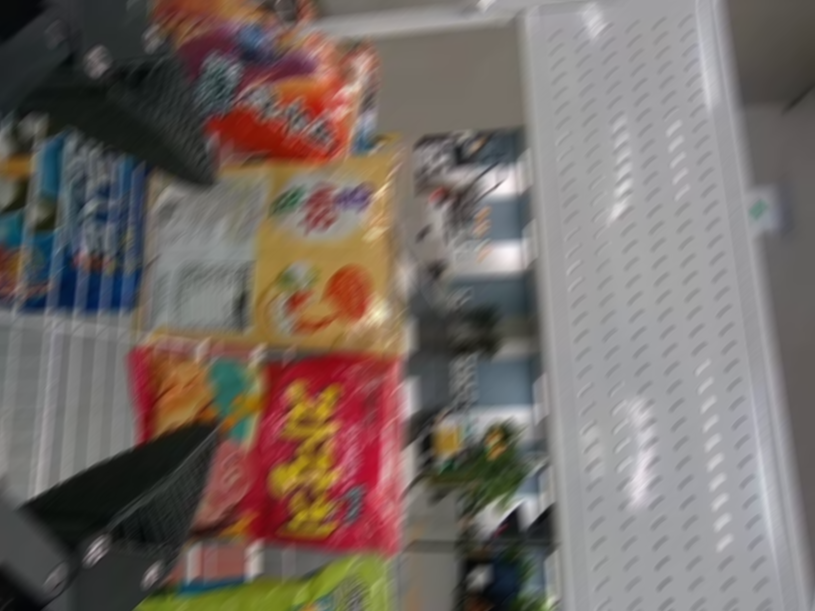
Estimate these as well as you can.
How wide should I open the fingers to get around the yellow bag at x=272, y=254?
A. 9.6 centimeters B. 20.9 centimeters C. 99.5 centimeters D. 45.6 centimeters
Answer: B
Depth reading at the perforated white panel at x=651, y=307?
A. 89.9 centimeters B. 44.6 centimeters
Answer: B
